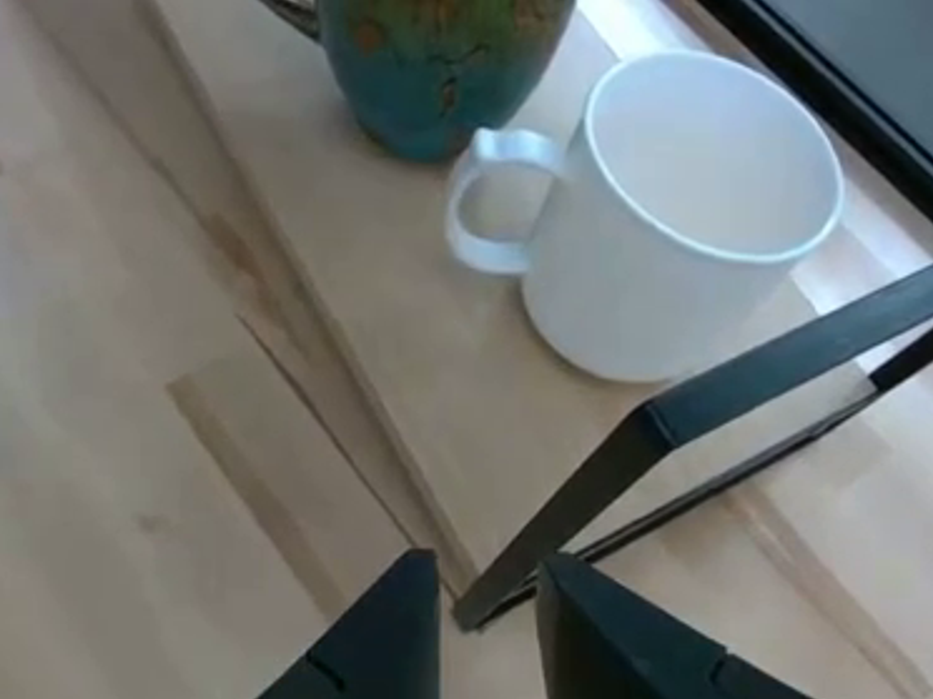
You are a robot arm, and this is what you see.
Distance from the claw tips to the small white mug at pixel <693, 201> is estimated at 23 cm.
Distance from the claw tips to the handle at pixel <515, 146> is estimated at 18 cm.
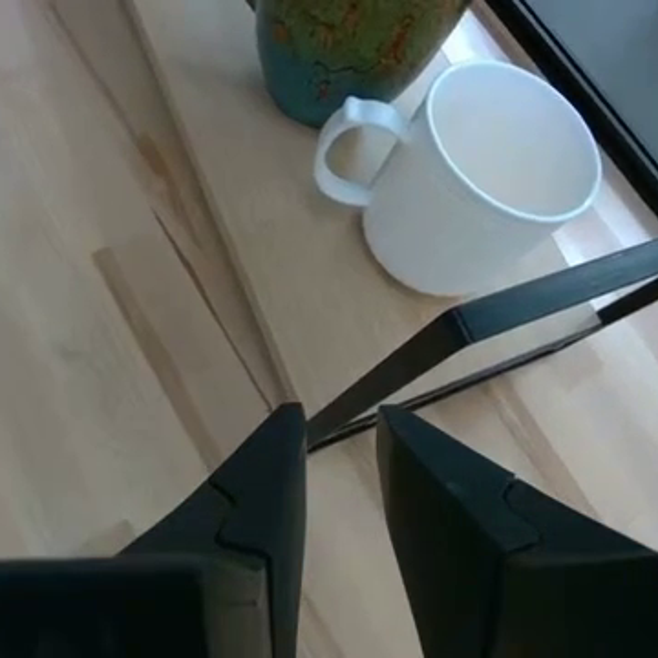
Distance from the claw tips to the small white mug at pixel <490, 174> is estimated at 23 cm.
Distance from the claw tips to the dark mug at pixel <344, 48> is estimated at 23 cm.
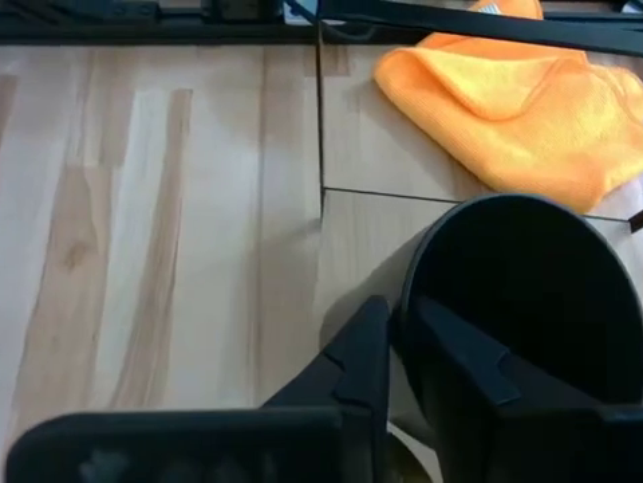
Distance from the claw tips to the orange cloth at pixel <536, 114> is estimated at 28 cm.
